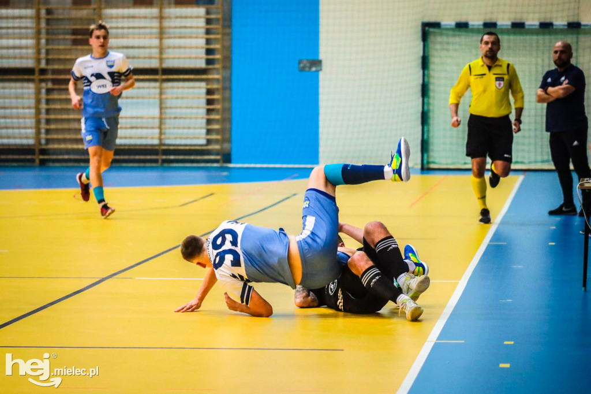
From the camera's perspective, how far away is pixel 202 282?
11000 millimetres

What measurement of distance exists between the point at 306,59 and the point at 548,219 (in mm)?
17252

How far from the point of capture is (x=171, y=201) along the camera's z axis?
20.9 metres

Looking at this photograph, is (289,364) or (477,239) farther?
(477,239)

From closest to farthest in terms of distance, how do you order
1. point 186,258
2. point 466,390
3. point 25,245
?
point 466,390 < point 186,258 < point 25,245

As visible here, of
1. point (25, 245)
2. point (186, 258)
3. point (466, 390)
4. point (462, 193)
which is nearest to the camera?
point (466, 390)

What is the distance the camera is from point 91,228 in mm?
15961

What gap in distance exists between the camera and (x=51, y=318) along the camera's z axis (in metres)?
8.79

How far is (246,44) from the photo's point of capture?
33.9 m

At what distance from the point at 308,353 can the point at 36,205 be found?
1294 cm

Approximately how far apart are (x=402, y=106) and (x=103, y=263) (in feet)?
70.9

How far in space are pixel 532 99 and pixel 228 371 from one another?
83.9ft

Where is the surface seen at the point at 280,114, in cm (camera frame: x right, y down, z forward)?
(-33, -188, 3381)

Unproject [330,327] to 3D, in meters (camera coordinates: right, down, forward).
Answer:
(0.20, 0.73, 8.36)

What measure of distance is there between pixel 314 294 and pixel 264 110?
80.8ft

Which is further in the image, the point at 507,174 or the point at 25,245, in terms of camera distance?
the point at 507,174

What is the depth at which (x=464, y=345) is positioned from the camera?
755 centimetres

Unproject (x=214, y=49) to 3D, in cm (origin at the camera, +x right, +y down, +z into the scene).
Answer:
(-188, -342, 3456)

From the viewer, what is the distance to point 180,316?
8945 millimetres

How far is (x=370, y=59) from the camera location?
3350 centimetres

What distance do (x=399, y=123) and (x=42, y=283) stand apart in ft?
75.8

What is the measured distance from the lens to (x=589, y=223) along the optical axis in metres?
10.1

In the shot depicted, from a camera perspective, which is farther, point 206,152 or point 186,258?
point 206,152
